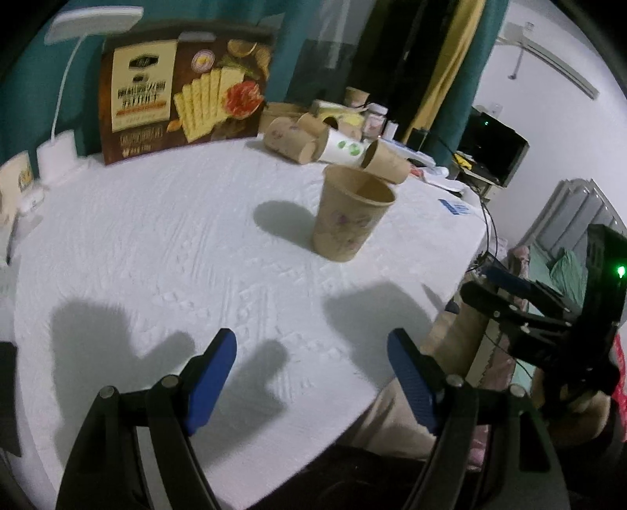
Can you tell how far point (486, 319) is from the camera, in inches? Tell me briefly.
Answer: Maybe 53.0 inches.
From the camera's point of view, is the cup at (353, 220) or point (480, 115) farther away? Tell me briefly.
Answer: Point (480, 115), I'd say.
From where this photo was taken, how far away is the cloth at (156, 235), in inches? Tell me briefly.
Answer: Looks like 8.5 inches.
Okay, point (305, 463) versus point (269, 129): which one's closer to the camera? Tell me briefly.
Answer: Point (305, 463).
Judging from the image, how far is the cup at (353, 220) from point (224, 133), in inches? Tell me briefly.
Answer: The distance is about 14.7 inches.
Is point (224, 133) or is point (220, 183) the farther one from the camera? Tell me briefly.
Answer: That would be point (224, 133).
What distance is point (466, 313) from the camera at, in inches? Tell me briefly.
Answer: Its depth is about 52.8 inches.
